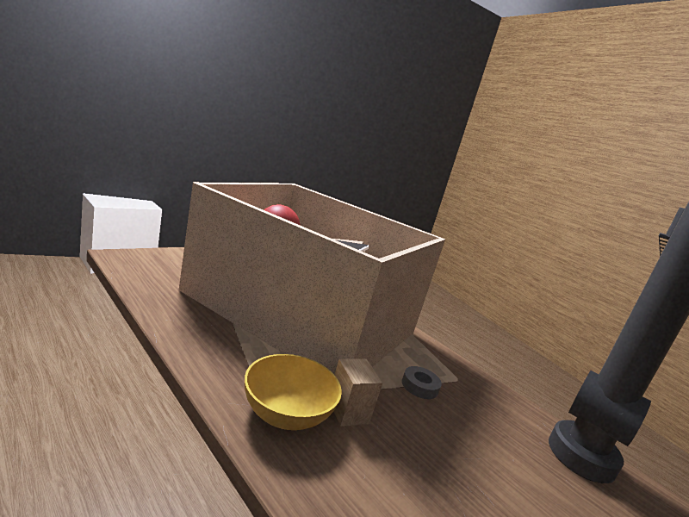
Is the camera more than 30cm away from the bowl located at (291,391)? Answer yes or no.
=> Yes
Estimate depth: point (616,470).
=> About 58.4cm
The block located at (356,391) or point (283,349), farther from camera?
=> Point (283,349)
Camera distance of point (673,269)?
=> About 52.1cm
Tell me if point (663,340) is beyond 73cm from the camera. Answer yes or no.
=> No
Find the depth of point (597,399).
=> About 58.4cm
